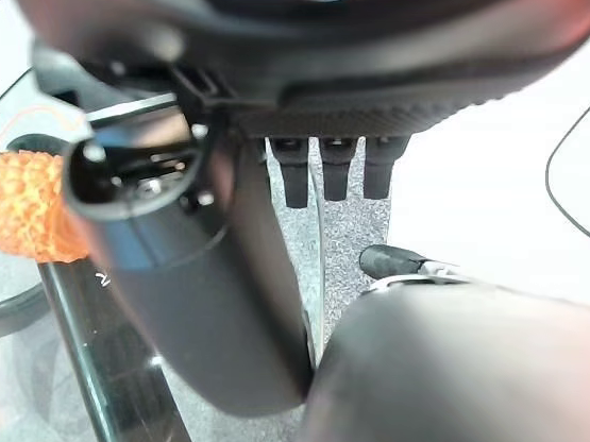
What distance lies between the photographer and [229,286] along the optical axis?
0.06 meters

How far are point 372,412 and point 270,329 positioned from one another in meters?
0.04

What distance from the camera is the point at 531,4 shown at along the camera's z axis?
1.63 inches

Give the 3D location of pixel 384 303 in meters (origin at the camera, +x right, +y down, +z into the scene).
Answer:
(0.037, 0.034, 0.129)

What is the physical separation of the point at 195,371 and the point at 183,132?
0.06m

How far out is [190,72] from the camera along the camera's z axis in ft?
0.16

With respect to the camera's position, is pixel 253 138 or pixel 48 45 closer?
pixel 48 45

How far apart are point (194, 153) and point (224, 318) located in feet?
0.11

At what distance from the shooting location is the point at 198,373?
7.7 centimetres

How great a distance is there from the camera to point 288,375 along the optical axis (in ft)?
0.28

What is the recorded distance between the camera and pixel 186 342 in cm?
6.9

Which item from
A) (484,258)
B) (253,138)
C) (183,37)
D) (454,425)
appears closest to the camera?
(183,37)

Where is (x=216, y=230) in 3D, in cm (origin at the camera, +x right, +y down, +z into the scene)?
(-1.3, 0.2, 5.5)

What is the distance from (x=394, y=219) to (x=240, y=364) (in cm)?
57.8

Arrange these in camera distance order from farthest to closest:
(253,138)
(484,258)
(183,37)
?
(484,258) → (253,138) → (183,37)

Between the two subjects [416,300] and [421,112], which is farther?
[416,300]

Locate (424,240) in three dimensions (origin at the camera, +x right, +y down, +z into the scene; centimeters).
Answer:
(24.5, 3.7, 59.4)

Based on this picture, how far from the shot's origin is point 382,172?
13.8 centimetres

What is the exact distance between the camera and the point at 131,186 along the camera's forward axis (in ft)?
0.18

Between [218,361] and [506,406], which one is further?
[506,406]

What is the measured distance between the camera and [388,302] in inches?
5.06
